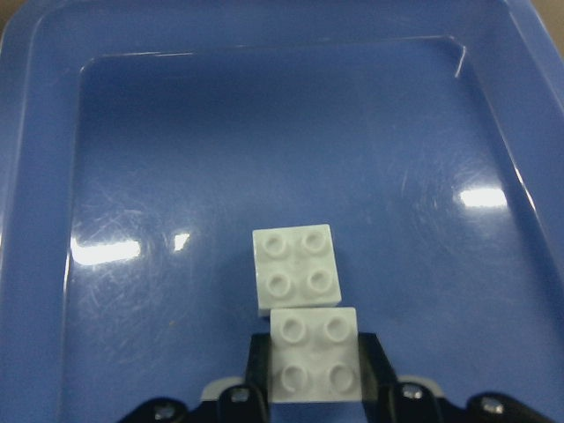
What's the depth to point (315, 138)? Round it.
21 centimetres
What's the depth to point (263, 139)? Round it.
21 centimetres
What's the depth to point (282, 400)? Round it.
14 centimetres
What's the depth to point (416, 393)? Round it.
11 centimetres
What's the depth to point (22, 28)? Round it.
18 centimetres
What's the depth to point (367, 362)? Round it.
14 centimetres
